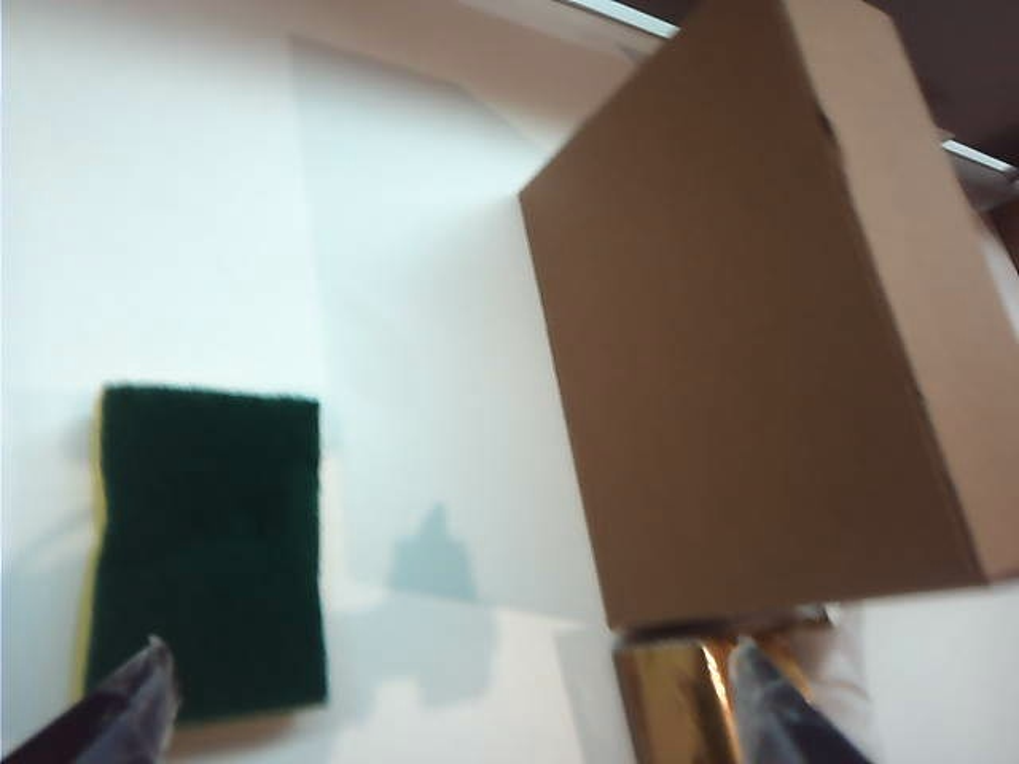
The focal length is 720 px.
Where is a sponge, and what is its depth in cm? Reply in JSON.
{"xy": [209, 541], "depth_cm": 23.3}
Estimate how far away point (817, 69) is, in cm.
26.4
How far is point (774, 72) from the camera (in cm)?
26.5
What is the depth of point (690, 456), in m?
0.29
